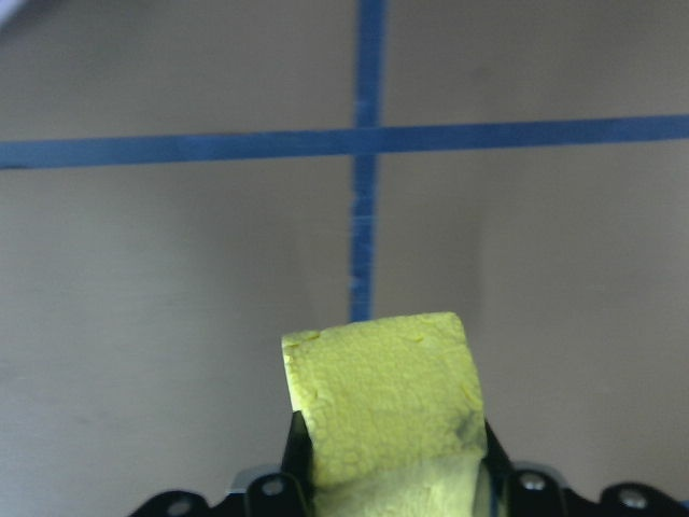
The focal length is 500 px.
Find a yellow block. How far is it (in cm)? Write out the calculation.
Location: (385, 390)
Edge pixels: (310, 436), (482, 408)
Span in the image = √((482 − 310)² + (436 − 408)²) = 174 px
Physical span ≈ 4.9 cm
Depth = focal length × physical span / span in the image = 500 × 4.9 / 174 = 14.1 cm
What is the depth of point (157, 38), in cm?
16.7
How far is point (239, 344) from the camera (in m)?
0.223
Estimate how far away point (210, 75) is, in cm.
17.4
